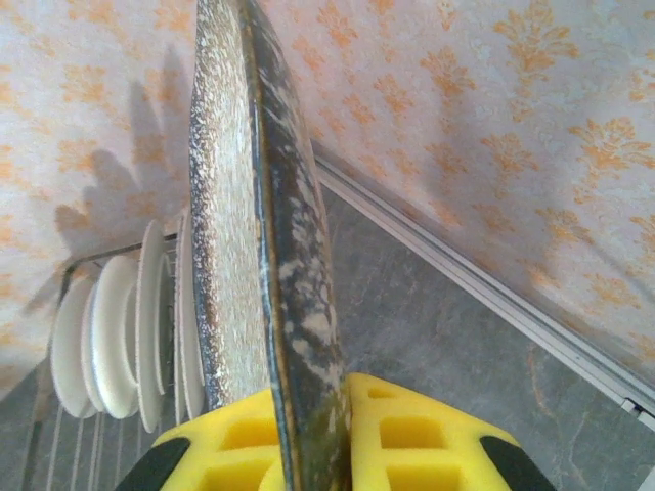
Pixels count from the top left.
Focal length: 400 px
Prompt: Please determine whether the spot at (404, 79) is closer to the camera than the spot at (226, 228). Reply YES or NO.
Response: NO.

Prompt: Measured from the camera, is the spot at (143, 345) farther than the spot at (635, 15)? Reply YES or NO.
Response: YES.

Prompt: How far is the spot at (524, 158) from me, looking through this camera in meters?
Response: Roughly 0.357 metres.

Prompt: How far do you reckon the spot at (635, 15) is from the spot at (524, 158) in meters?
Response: Roughly 0.153 metres.

